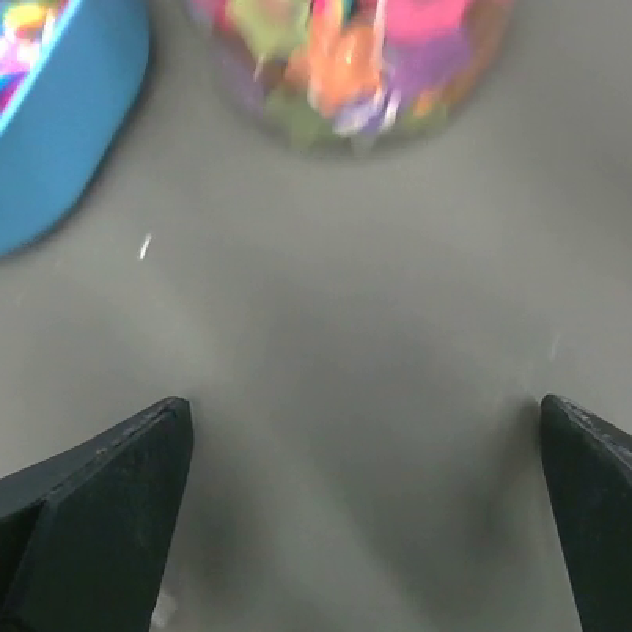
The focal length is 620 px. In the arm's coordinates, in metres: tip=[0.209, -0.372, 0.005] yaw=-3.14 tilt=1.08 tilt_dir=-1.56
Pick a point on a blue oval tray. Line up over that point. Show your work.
Blue oval tray: pixel (38, 156)
Where the gripper would land: (362, 413)
Offset right in the picture ≈ -0.072 m
Offset up in the picture ≈ 0.054 m
Picture right, in the arm's axes = (cos(yaw), sin(yaw)) = (cos(-3.14), sin(-3.14)) = (-1.000, -0.002)
Picture up, in the arm's axes = (-sin(yaw), cos(yaw)) = (0.002, -1.000)
Move = offset right * picture right + offset up * picture up = -0.072 * (-1.000, -0.002) + 0.054 * (0.002, -1.000) = (0.072, -0.054) m
Goal = tip + move = (0.209, -0.372) + (0.072, -0.054) = (0.281, -0.426) m
Length of the move = sqrt(0.072^2 + (-0.054)^2) = 0.090 m
Lined up before moving (within 0.02 m)? 0.090 >= 0.02, so no
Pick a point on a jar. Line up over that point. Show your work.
Jar: pixel (348, 51)
Where the gripper would land: (362, 413)
Offset right in the picture ≈ -0.003 m
Offset up in the picture ≈ 0.077 m
Picture right, in the arm's axes = (cos(yaw), sin(yaw)) = (cos(-3.14), sin(-3.14)) = (-1.000, -0.002)
Picture up, in the arm's axes = (-sin(yaw), cos(yaw)) = (0.002, -1.000)
Move = offset right * picture right + offset up * picture up = -0.003 * (-1.000, -0.002) + 0.077 * (0.002, -1.000) = (0.003, -0.077) m
Goal = tip + move = (0.209, -0.372) + (0.003, -0.077) = (0.212, -0.449) m
Length of the move = sqrt(0.003^2 + (-0.077)^2) = 0.077 m
Lined up before moving (within 0.02 m)? 0.077 >= 0.02, so no
